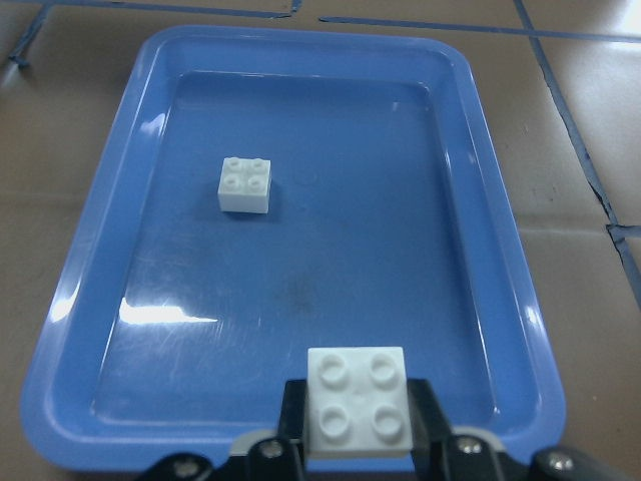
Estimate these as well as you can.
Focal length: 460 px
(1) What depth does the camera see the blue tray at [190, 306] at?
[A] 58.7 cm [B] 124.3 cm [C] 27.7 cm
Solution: C
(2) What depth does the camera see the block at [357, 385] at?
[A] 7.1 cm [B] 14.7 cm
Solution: B
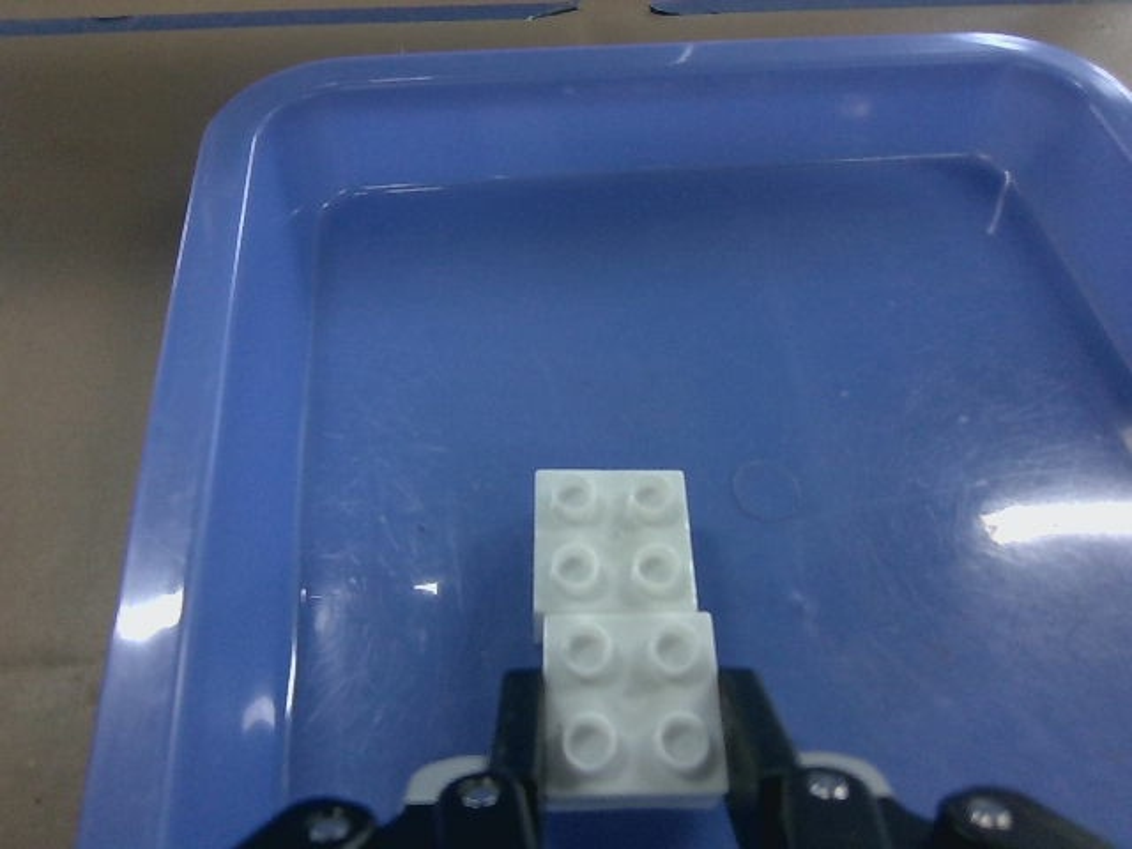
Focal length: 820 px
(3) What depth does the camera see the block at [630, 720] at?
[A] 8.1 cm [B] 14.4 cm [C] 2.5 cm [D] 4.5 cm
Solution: B
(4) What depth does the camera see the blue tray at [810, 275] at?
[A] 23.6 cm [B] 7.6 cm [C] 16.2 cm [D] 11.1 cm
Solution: A
